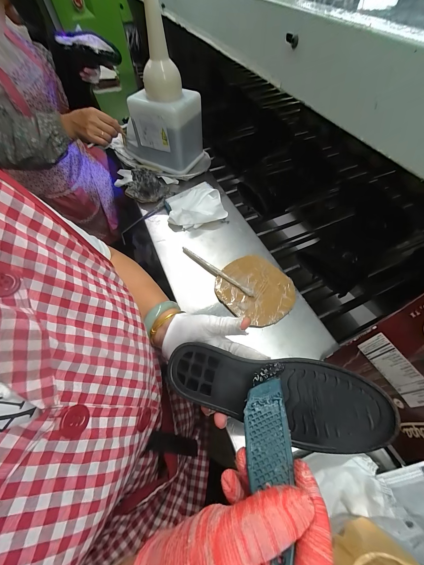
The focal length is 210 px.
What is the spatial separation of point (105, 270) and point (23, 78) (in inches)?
34.58

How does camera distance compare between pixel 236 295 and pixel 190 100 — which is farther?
pixel 190 100

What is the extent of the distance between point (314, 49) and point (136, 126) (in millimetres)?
439

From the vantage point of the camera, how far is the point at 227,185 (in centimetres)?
68.5

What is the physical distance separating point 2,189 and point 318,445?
1.172 feet

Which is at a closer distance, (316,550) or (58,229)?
(316,550)

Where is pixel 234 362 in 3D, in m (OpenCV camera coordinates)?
(0.025, 0.087, 0.233)

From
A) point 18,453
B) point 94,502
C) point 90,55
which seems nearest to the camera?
point 18,453

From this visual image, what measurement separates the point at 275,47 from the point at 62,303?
2.241 feet

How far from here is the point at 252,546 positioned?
119 millimetres

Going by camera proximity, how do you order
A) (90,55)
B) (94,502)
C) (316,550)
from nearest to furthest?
(316,550) < (94,502) < (90,55)

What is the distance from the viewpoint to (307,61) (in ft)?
1.567

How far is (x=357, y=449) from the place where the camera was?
187mm

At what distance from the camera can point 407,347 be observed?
0.236 meters

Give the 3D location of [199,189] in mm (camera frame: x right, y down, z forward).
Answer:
(-33, -252, 571)

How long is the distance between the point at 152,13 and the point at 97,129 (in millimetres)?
276

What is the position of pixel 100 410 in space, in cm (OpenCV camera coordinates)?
(-10.6, 12.2, 20.4)

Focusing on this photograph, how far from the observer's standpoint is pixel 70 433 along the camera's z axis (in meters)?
0.180

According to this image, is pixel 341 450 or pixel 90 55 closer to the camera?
pixel 341 450

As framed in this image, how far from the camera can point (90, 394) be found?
20.2 centimetres

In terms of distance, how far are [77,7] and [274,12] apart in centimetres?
118.0

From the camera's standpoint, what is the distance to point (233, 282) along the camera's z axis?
0.438 metres

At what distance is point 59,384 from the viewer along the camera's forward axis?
183 mm
